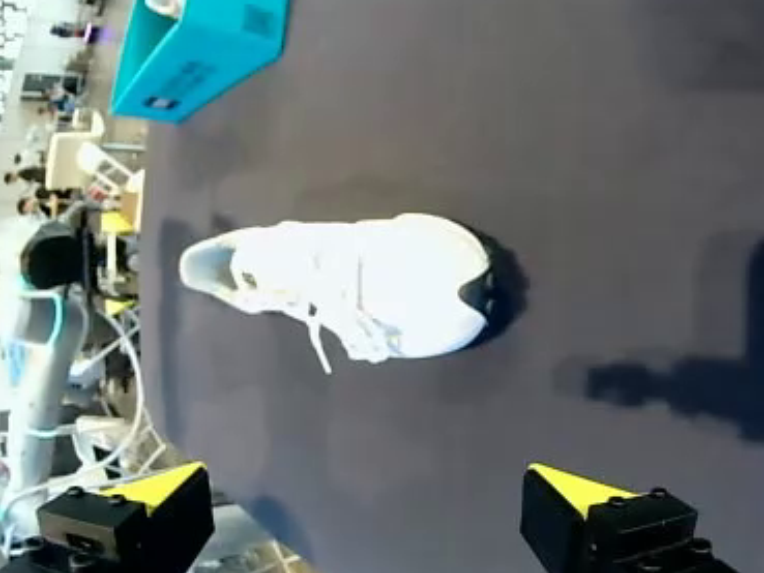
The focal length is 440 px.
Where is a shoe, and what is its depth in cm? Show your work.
Location: (350, 282)
Endpoints: (338, 222), (347, 354)
Apparent size = √((347 − 338)² + (354 − 222)²) = 132 px
Actual size ≈ 9.3 cm
Depth = focal length × actual size ÷ apparent size = 440 × 9.3 ÷ 132 = 31.0 cm
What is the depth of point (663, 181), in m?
0.21
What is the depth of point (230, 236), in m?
0.36
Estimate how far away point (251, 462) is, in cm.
56.7
